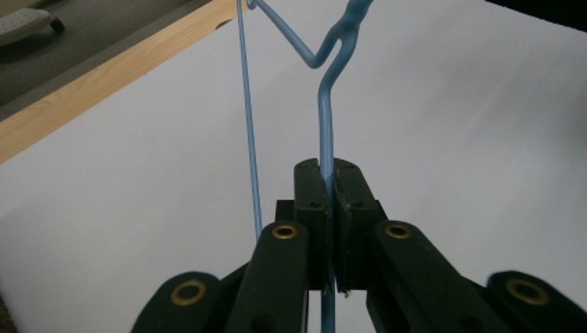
Q1. What is the true 3D distance from pixel <528, 97> to pixel <75, 294>?
A1. 0.465 m.

Q2. What is the true 3D distance from pixel <15, 18> to pixel <566, 262>?
A2. 1.960 m.

Q3. What is the true 3D distance from pixel <98, 251> to pixel <363, 106>?
A3. 0.288 m.

Q4. distance camera pixel <528, 97>
A4. 0.316 m.

Q5. Depth order question: does pixel <363, 106> come after pixel <98, 251> going away from the camera? True or false?
A5. True.

